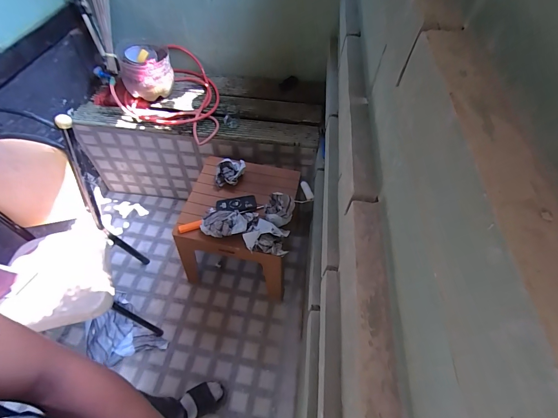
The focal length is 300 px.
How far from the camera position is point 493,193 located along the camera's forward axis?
0.577 ft

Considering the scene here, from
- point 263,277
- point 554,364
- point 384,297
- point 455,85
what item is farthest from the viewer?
point 263,277

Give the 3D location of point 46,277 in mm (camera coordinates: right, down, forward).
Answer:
(-778, 227, 1014)

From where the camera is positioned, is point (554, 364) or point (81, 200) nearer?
point (554, 364)

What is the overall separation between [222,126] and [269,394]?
1229 mm

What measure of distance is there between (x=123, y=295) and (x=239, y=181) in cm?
80.7

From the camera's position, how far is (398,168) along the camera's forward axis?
0.452m

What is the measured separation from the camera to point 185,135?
1.432 meters

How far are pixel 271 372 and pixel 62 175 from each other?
1140 millimetres

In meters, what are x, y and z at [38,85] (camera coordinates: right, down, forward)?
(-0.971, -0.500, 1.228)

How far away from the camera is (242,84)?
1.598 meters

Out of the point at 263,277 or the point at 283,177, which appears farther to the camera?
the point at 263,277

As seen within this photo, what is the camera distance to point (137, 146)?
150.1 cm

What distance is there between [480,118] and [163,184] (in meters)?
1.720

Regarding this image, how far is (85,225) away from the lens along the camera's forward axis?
114.2cm

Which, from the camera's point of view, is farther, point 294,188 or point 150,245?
point 150,245

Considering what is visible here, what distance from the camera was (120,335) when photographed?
134.8 cm

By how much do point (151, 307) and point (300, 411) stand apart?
82.3 cm

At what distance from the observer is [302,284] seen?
160.3cm

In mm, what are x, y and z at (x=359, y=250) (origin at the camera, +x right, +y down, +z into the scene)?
(127, 66, 479)

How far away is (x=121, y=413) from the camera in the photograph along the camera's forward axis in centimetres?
38.7

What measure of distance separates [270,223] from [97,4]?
1.271 metres

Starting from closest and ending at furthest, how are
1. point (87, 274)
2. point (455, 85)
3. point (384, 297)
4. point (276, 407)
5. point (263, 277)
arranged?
1. point (455, 85)
2. point (384, 297)
3. point (87, 274)
4. point (276, 407)
5. point (263, 277)
